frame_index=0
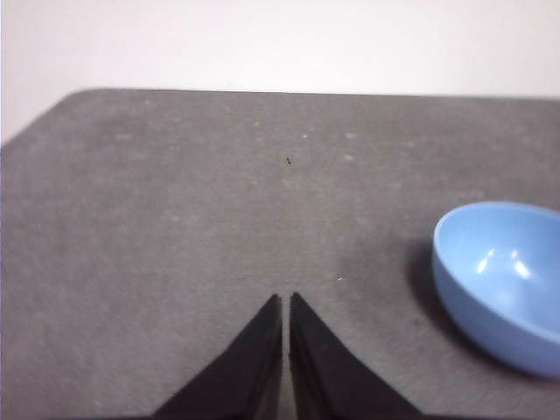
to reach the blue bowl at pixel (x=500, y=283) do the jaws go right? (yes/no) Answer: yes
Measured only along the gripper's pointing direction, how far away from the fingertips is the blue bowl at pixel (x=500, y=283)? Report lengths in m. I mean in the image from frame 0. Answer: 0.155 m
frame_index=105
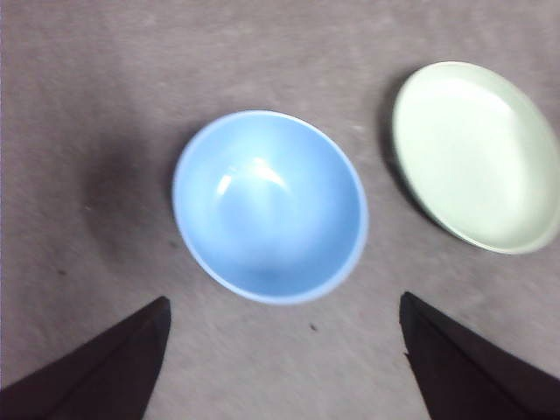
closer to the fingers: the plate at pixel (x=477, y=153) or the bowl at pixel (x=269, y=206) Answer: the bowl
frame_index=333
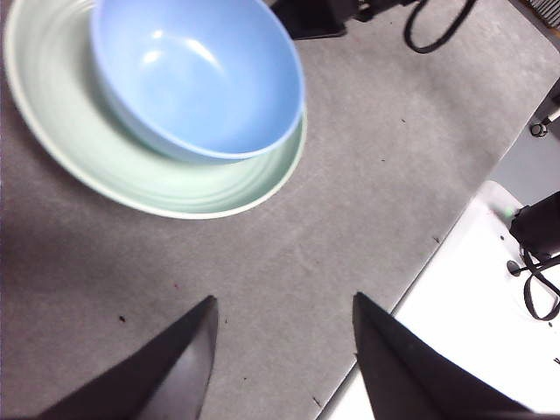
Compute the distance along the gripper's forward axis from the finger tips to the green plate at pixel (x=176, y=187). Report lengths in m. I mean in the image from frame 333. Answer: 0.201 m
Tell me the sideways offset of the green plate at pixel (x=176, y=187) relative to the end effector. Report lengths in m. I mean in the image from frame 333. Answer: left 0.090 m
